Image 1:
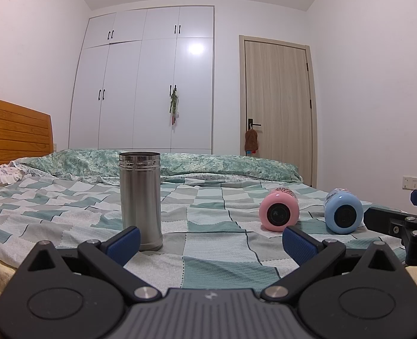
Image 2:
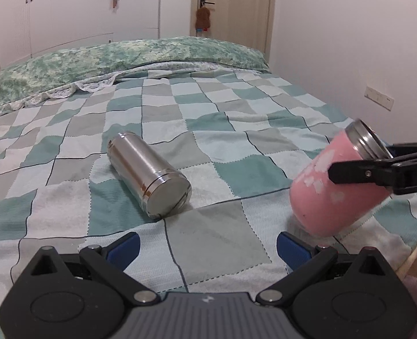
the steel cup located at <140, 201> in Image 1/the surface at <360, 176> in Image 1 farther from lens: surface at <360, 176> in Image 1
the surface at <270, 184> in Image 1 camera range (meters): 1.07
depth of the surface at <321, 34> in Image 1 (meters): 2.03
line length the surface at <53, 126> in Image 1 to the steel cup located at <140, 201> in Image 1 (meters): 2.34
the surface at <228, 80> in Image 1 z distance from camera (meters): 2.32
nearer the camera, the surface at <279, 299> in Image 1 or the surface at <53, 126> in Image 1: surface at <279, 299> in Image 1
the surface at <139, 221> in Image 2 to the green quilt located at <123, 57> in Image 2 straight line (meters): 0.82
